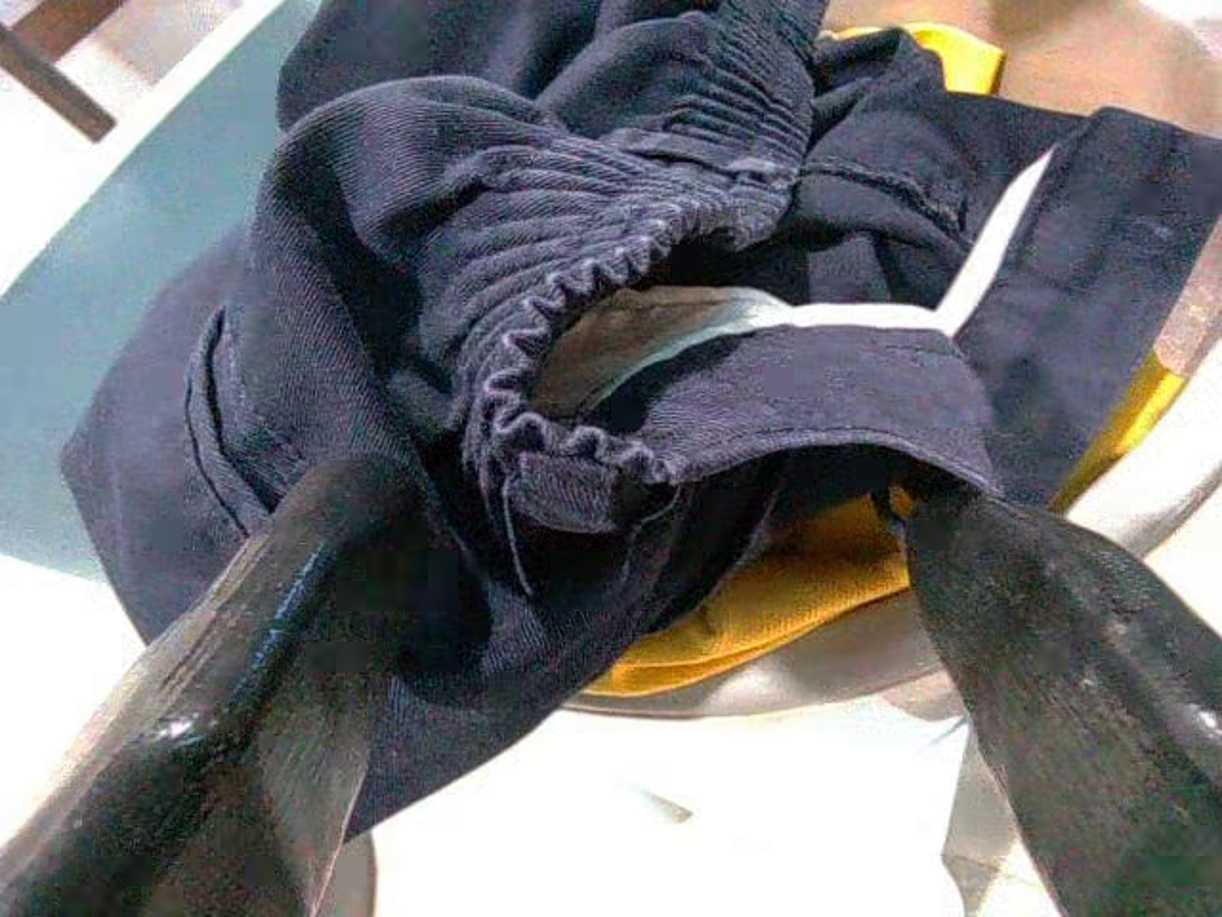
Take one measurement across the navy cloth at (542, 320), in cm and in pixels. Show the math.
Physical size ~ 21.5 cm
Endpoints: (93, 538), (999, 100)
Size in the image = sqrt((999 - 93)**2 + (538 - 100)**2) = 1006 px
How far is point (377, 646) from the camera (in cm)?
8.4
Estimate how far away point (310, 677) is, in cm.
6.8
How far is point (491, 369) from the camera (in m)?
0.10
